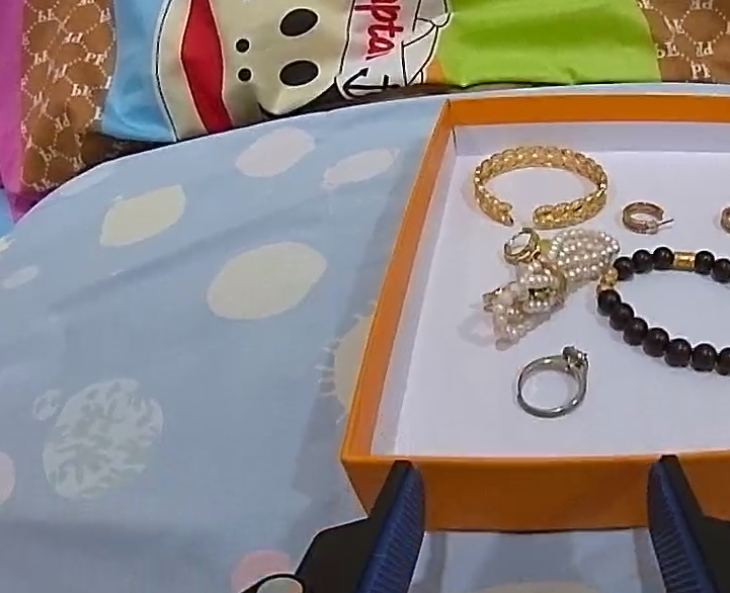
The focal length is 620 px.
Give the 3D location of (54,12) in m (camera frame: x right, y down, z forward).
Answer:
(-0.285, -0.236, 0.452)

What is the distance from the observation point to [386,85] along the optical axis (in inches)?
15.39

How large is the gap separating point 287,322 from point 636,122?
18.6 cm

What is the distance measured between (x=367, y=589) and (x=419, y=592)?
0.206ft

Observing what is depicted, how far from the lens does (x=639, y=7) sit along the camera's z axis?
35.5 centimetres

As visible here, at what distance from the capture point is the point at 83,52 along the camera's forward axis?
436 mm

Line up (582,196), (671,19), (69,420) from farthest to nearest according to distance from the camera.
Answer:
(671,19)
(582,196)
(69,420)

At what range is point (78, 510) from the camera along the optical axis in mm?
181

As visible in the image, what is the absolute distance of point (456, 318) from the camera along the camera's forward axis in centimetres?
21.0

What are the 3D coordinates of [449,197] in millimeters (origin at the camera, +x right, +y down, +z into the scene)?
(36, -43, 270)

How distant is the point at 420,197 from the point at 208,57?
9.79 inches

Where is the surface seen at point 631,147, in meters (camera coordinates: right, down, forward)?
(0.126, -0.074, 0.275)

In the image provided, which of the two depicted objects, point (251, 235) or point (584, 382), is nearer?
point (584, 382)

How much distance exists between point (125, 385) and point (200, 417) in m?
0.042

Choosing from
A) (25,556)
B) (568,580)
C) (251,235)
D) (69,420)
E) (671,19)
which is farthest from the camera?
(671,19)

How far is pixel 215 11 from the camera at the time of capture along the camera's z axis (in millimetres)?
386

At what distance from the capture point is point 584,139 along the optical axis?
0.279m

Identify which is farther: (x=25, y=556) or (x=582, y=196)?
(x=582, y=196)

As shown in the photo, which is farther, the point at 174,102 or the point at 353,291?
the point at 174,102

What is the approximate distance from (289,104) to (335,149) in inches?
3.86

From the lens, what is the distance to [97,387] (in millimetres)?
224

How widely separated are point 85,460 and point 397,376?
115 millimetres

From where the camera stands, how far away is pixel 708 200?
23.4 cm
